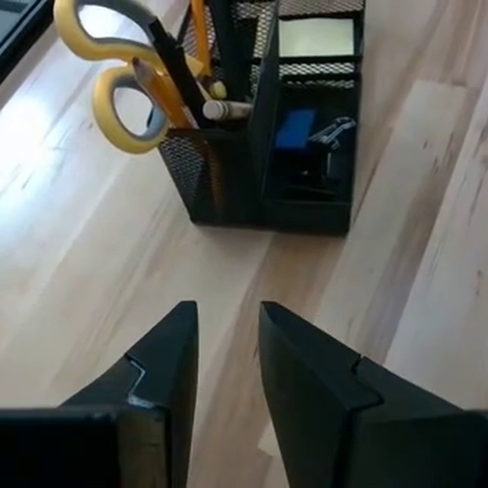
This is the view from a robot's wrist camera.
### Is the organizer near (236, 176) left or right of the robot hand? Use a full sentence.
In this image, the organizer sits on the gripper's right.

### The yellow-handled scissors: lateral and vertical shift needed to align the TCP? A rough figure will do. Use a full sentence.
Lining up the fingers on the yellow-handled scissors means moving them 5 cm left and 7 cm up.

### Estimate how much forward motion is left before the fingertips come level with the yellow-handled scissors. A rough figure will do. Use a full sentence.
The yellow-handled scissors lie ahead of the gripper tips, along the gripper axis, by 10 cm.

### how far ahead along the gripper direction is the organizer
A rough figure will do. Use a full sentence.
The gripper's remaining advance to be level with the organizer is 15 cm.

